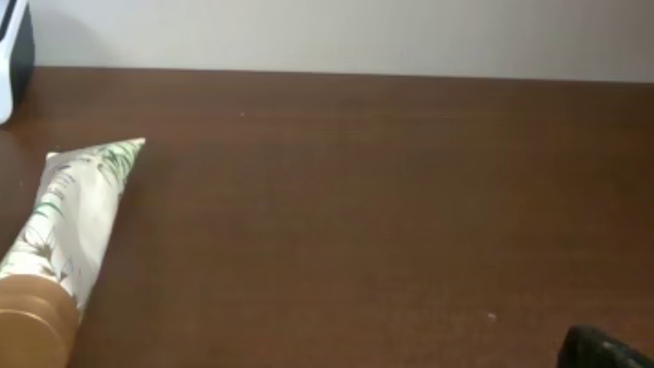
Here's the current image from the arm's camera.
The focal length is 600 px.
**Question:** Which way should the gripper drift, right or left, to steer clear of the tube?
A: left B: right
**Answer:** B: right

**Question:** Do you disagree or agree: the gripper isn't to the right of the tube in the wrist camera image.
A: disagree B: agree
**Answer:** A: disagree

